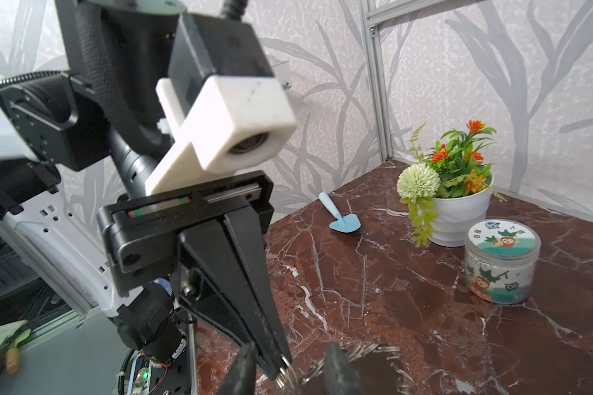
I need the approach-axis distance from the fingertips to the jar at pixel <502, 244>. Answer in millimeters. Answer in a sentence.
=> The gripper's remaining advance to be level with the jar at pixel <502, 244> is 237 millimeters.
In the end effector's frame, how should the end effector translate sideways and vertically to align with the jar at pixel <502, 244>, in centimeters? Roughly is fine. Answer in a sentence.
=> Aligning the claw with the jar at pixel <502, 244> in the end effector's frame takes 31 centimeters right and 12 centimeters down.
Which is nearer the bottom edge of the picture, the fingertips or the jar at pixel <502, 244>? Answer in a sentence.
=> The fingertips are closer to the bottom edge than the jar at pixel <502, 244>.
